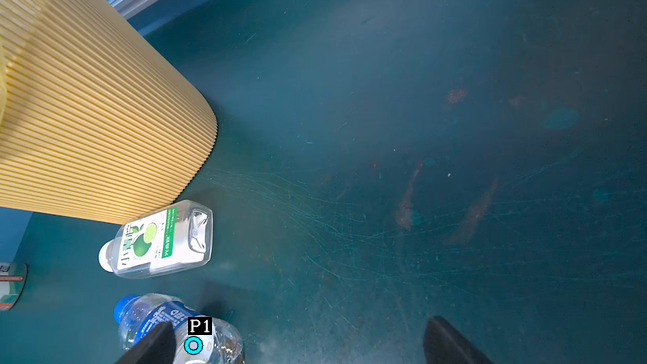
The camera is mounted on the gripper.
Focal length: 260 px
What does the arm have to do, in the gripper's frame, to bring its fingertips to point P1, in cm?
Travel 7.8cm left, 11.8cm down and 7.4cm forward.
